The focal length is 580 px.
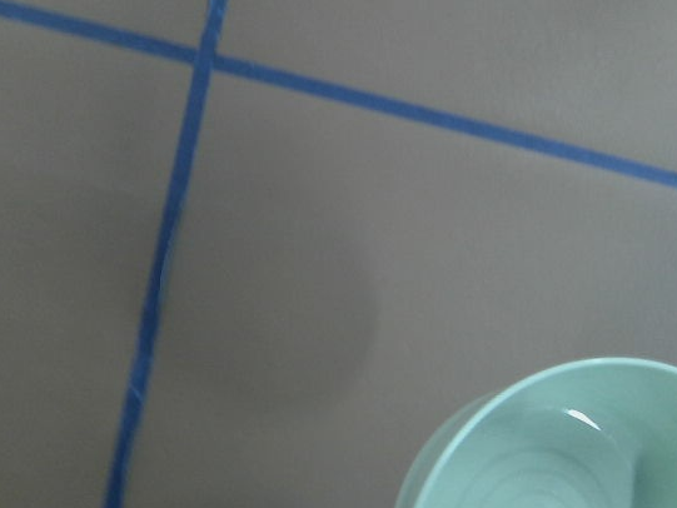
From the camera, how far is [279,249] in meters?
0.322

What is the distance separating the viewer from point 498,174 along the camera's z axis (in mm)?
347

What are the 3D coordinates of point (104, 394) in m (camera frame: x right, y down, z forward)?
(-0.120, 0.072, 0.299)

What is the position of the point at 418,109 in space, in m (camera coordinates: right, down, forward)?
(0.047, -0.085, 0.344)

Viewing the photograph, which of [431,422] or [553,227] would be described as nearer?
[431,422]

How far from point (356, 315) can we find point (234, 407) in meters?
0.082

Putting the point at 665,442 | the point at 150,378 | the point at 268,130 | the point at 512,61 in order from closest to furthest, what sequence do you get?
the point at 665,442, the point at 150,378, the point at 268,130, the point at 512,61

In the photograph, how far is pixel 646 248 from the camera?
35.7cm

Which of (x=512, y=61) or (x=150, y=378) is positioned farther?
(x=512, y=61)

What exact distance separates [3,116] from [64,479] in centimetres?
18.9

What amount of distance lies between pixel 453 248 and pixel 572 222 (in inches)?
3.08

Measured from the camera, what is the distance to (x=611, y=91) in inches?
14.39

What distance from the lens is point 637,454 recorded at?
0.668 feet

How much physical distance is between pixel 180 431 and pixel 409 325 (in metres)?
0.135

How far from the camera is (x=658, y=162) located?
36.5 centimetres

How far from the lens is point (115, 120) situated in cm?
31.8

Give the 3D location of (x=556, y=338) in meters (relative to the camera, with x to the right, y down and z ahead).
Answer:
(0.129, 0.050, 0.341)

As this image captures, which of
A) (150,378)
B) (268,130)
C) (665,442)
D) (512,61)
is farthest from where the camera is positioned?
(512,61)

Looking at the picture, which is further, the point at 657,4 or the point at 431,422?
the point at 657,4

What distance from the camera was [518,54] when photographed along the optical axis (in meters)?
0.358

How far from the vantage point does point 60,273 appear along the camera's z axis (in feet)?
0.997

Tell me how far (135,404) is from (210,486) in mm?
58
